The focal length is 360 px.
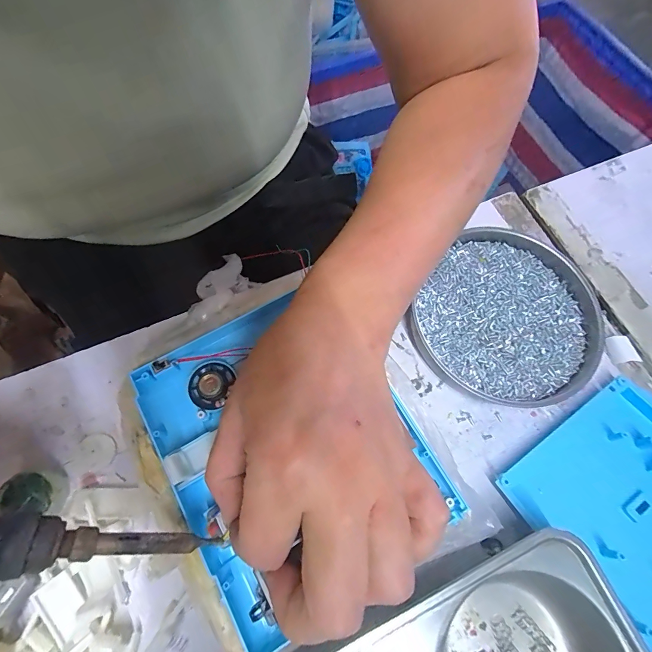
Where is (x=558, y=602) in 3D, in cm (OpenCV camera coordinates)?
(13.3, 15.8, 20.4)

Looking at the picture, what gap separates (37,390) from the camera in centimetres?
24.5

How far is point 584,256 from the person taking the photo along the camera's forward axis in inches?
11.84

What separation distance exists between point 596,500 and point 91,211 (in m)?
0.372

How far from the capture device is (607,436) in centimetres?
24.9

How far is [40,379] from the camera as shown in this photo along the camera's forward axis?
9.72 inches

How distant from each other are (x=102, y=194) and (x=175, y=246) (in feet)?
0.718

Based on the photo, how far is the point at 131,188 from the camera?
0.725 ft

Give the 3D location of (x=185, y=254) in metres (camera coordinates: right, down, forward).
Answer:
(-0.169, -0.087, 0.431)

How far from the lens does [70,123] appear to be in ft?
0.568

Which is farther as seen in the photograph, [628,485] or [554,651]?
[628,485]

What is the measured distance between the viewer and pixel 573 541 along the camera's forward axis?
0.631ft

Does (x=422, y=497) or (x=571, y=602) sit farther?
(x=571, y=602)

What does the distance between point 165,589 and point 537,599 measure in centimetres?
22.0

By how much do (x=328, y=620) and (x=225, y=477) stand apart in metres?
0.074

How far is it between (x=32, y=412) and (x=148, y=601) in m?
0.143

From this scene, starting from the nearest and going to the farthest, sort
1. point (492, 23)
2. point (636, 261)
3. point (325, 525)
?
point (325, 525) < point (492, 23) < point (636, 261)

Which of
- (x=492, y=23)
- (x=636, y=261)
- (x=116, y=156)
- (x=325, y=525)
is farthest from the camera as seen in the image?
(x=636, y=261)

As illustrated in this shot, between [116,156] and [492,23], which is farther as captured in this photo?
[492,23]

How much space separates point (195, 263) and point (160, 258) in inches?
1.56

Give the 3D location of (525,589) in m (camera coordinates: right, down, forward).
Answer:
(0.117, 0.154, 0.209)

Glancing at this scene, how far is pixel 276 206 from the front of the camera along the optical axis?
370 mm

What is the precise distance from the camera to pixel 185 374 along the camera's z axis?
0.219m
